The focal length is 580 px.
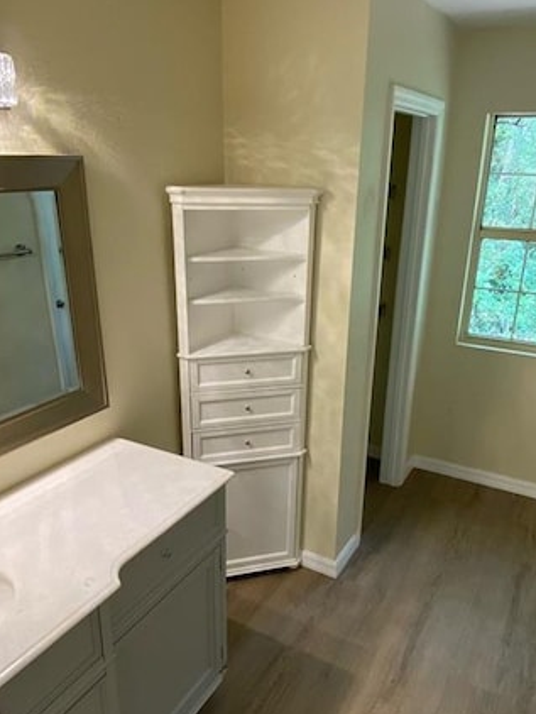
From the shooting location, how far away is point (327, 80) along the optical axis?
6.76 feet

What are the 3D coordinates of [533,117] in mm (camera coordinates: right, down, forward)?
(1284, -1139, 2858)

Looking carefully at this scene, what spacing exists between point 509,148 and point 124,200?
2.04 metres

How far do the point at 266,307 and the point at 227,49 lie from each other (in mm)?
958

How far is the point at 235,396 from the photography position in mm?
2307

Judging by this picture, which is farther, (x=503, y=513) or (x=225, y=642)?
(x=503, y=513)

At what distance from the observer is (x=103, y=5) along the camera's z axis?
1762mm

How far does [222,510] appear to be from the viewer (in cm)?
187

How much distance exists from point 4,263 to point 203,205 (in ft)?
2.35

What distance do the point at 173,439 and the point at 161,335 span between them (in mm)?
443

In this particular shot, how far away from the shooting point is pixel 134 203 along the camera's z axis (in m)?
1.97

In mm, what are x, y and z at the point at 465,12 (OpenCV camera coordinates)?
(846, -1449, 2555)

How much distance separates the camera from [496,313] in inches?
125

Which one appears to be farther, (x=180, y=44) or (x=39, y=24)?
(x=180, y=44)

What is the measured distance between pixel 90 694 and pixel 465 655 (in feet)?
4.91

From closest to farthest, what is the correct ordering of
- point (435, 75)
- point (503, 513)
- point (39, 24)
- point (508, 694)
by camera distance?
point (39, 24), point (508, 694), point (435, 75), point (503, 513)

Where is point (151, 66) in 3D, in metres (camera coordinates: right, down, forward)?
(-0.37, -0.92, 1.95)

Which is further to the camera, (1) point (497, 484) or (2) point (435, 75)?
(1) point (497, 484)

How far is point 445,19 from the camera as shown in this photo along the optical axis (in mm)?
2632

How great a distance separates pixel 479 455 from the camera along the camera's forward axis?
3.36m

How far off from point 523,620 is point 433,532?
0.65 m

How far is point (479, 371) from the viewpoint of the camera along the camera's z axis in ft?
10.6

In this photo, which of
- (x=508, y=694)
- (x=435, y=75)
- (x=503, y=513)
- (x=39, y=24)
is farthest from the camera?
(x=503, y=513)
